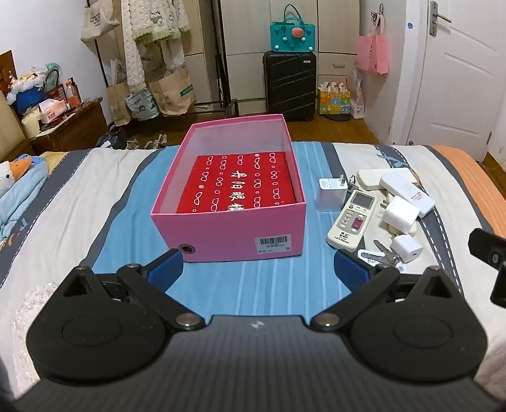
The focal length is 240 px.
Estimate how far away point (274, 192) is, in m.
0.416
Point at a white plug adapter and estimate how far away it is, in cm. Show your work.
Pixel: (330, 193)
Endpoints: (317, 193), (346, 193)
Size in pixels = 346 - 317 = 29 px
Actual size ≈ 4.9 cm
Depth = focal length · actual size / size in pixels = 240 · 4.9 / 29 = 40.6 cm
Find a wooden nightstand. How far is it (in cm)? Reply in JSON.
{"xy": [69, 126], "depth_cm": 84.6}
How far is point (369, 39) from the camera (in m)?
1.160
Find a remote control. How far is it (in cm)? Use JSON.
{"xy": [351, 218], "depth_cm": 36.5}
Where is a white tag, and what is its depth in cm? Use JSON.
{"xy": [384, 253], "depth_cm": 31.9}
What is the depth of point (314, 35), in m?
1.253
